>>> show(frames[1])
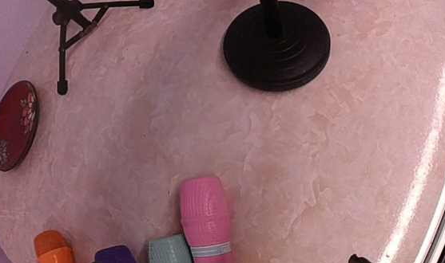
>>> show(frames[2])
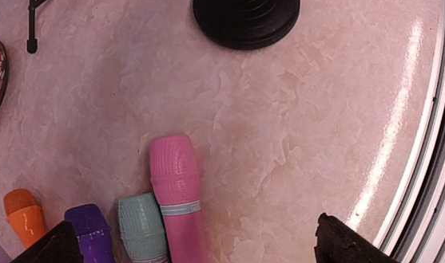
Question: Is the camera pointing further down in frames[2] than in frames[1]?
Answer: yes

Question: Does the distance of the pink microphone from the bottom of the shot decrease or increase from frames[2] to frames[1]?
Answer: decrease

